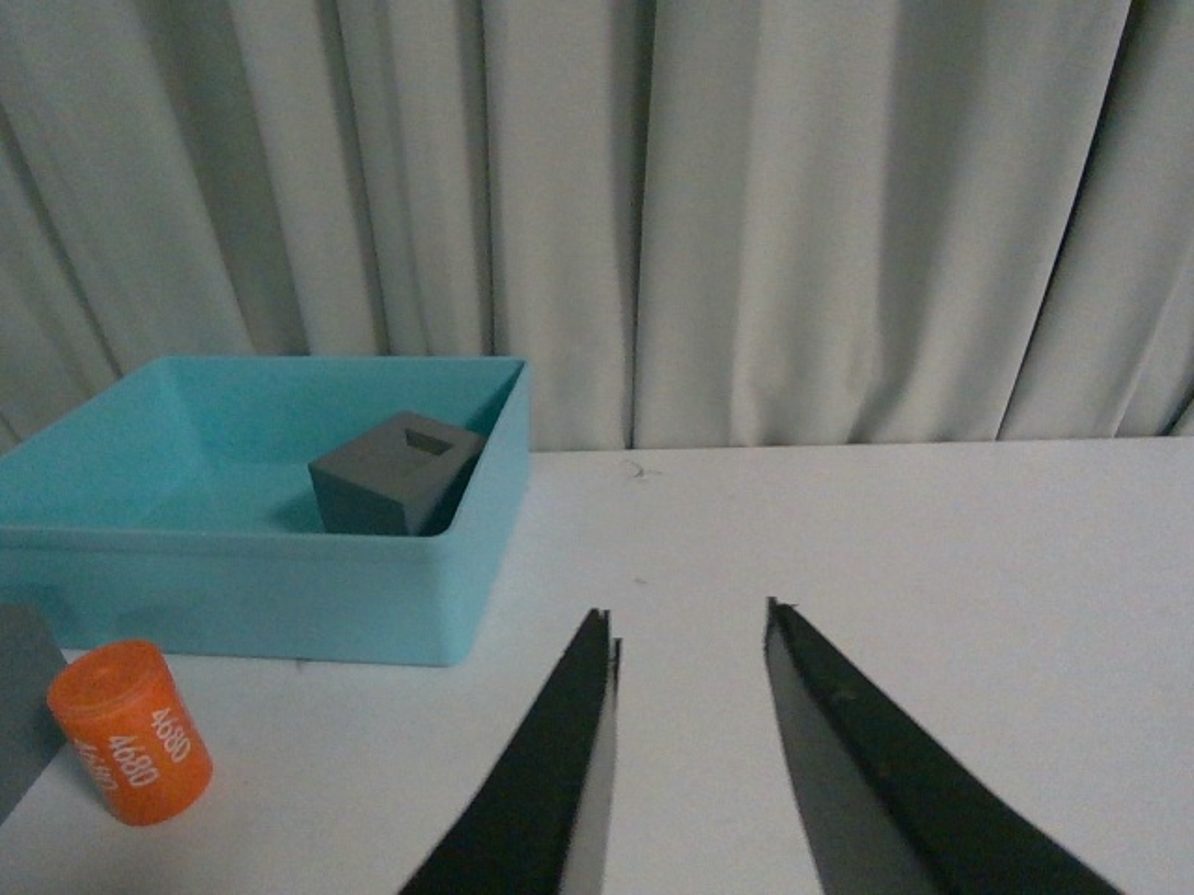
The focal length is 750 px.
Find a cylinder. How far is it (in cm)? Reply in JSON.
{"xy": [114, 700], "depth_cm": 32.2}
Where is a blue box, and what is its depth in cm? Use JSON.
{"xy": [159, 513], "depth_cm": 59.1}
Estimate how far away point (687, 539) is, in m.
0.543
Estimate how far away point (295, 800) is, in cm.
36.8
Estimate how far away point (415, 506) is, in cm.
46.0
